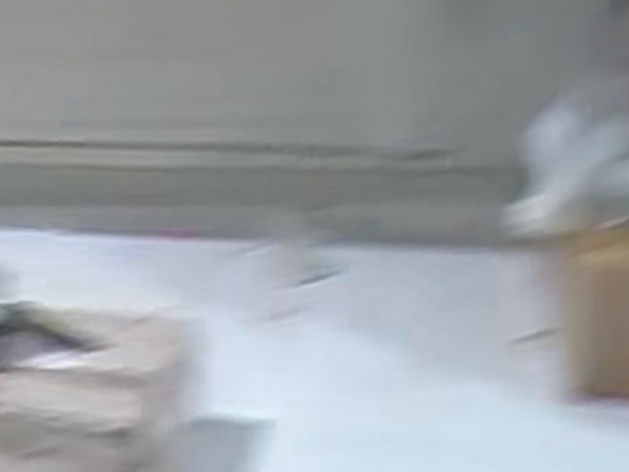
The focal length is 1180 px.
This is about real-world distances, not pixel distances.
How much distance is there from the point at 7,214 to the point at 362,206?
408mm

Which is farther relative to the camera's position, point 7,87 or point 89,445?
point 7,87

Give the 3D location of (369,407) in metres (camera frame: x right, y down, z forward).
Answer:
(0.043, 0.140, 0.987)

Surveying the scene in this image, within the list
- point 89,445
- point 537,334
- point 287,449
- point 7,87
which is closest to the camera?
point 89,445

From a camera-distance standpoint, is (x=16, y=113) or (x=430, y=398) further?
(x=16, y=113)

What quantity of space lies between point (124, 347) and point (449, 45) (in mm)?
545

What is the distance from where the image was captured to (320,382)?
1033 millimetres

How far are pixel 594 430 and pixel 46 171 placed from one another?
2.181ft

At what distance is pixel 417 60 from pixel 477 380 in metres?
0.372

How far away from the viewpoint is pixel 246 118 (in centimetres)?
127.3

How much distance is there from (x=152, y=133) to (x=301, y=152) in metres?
0.163

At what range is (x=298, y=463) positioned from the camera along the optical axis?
913mm

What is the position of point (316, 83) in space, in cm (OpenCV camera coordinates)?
(-0.1, -16.2, 127.7)

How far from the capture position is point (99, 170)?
1.317m

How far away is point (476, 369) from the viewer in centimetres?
104.7

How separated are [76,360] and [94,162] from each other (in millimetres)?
507

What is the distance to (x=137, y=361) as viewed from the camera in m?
0.842

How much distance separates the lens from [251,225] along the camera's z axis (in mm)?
1321

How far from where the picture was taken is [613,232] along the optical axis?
98.4 cm

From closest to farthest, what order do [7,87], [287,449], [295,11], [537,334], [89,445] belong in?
[89,445] < [287,449] < [537,334] < [295,11] < [7,87]

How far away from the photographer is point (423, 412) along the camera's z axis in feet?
3.223

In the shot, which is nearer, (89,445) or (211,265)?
(89,445)

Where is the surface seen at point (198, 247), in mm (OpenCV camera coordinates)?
(-129, 13, 1311)
